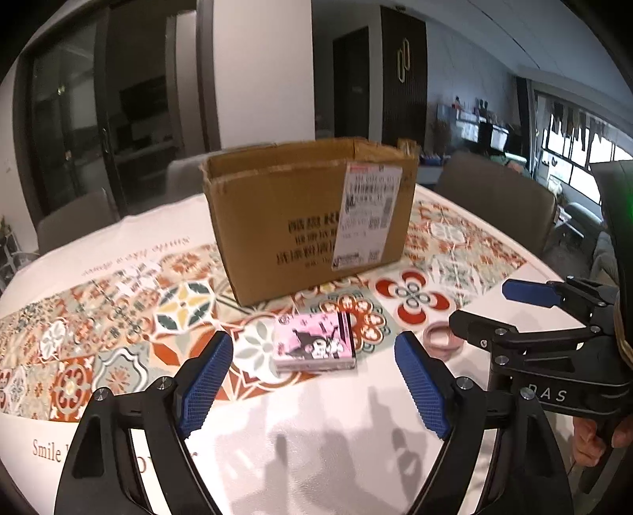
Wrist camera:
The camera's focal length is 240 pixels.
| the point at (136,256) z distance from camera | 14.9 in |
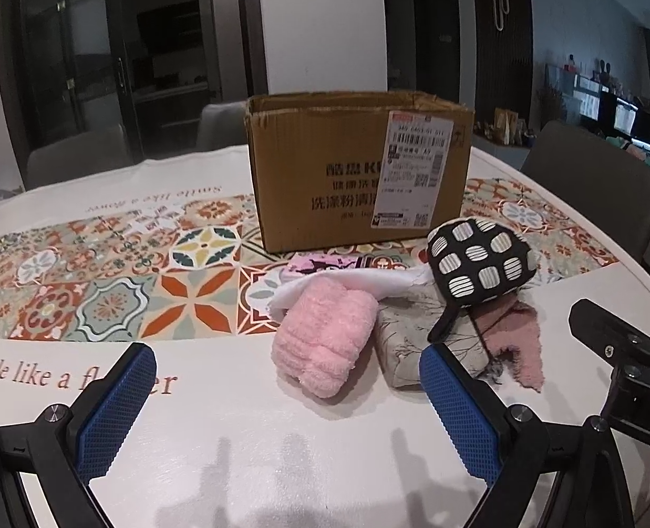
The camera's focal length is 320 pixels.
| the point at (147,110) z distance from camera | 111.3 in |
